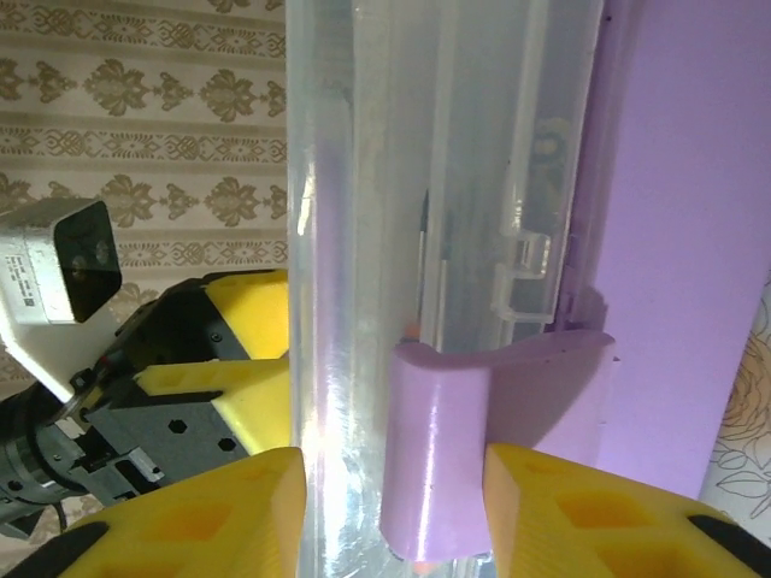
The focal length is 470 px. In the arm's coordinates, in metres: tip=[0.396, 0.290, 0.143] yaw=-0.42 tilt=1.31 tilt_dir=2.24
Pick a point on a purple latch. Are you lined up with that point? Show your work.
Purple latch: pixel (446, 446)
Spot straight below the gripper: (405, 466)
Offset right in the picture ≈ 0.006 m
Offset up in the picture ≈ 0.005 m
Picture right, in the arm's axes = (cos(yaw), sin(yaw)) = (cos(-0.42), sin(-0.42)) = (0.913, -0.408)
Picture up, in the arm's axes = (-sin(yaw), cos(yaw)) = (0.408, 0.913)
Move = offset right × picture right + offset up × picture up = 0.006 × (0.913, -0.408) + 0.005 × (0.408, 0.913) = (0.008, 0.002) m
Goal = tip + move = (0.396, 0.290) + (0.008, 0.002) = (0.404, 0.292) m
Distance to move = √(0.008² + 0.002²) = 0.008 m
Lined up (within 0.02 m)? 0.008 < 0.02, so yes
